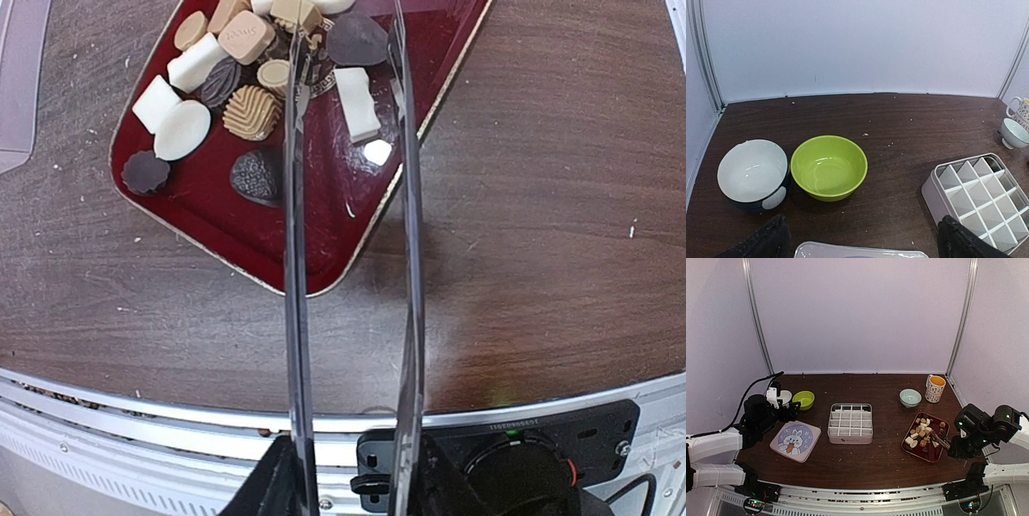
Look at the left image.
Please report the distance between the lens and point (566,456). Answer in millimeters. Around 193mm
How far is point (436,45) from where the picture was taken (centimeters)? Around 17.5cm
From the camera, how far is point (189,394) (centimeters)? Around 22.7cm
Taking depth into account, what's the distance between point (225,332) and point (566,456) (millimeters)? Around 245mm
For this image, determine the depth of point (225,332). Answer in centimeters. Around 21.6cm
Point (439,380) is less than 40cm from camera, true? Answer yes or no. Yes
